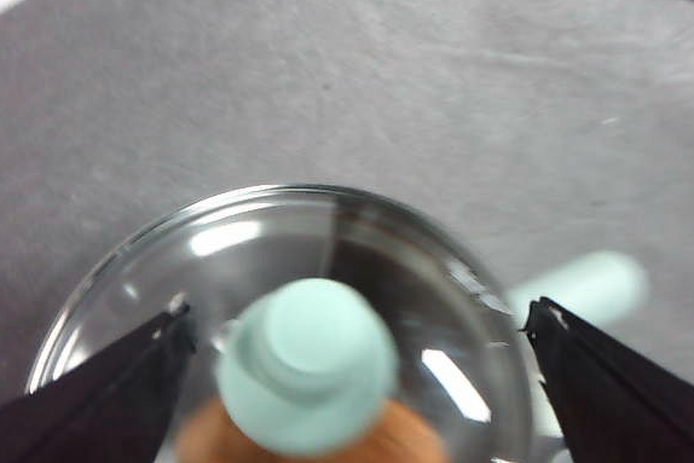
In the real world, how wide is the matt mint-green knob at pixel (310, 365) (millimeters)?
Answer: 47
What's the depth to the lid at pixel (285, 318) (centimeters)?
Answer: 14
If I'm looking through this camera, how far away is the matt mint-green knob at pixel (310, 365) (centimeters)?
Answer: 14
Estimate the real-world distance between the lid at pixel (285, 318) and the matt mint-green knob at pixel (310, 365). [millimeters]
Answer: 13
